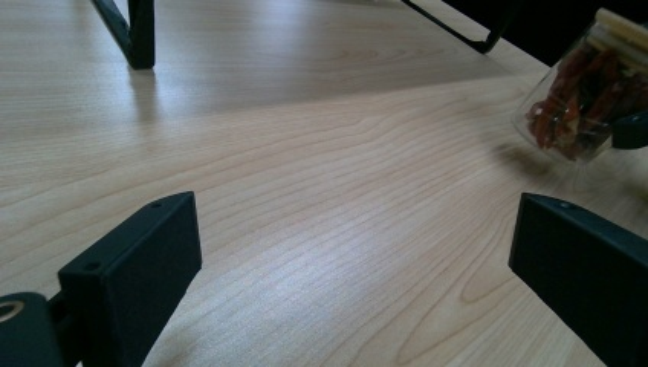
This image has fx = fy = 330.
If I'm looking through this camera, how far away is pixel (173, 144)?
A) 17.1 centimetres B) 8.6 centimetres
A)
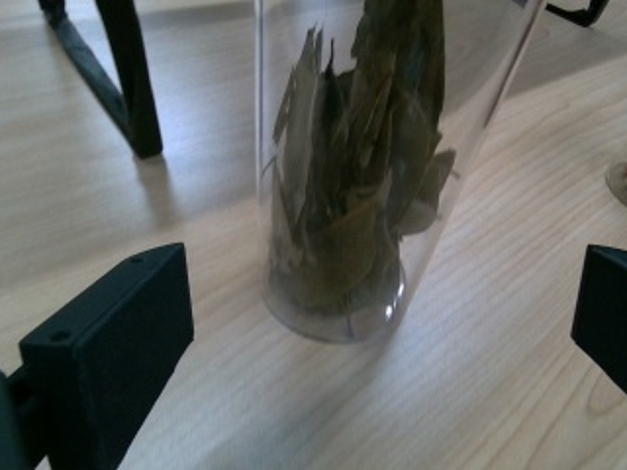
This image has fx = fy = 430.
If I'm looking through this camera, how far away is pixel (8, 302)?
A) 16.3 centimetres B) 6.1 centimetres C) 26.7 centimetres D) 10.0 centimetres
A)
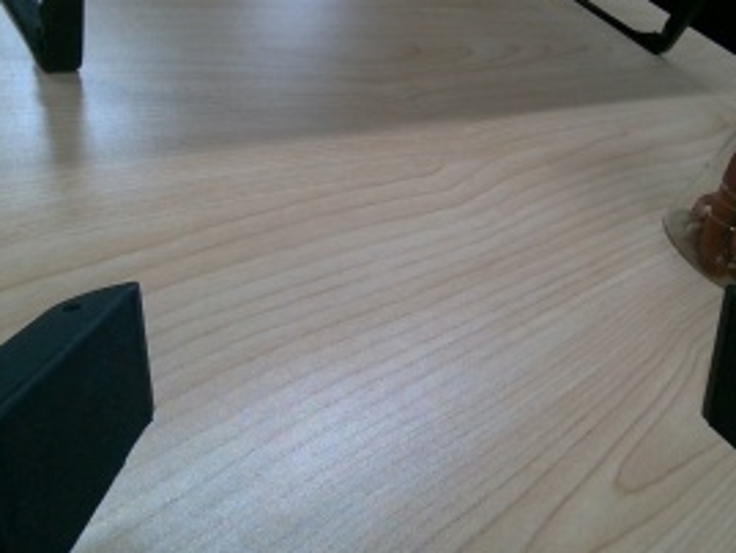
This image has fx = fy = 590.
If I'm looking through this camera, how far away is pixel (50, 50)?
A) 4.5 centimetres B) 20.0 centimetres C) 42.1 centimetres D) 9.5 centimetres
B)
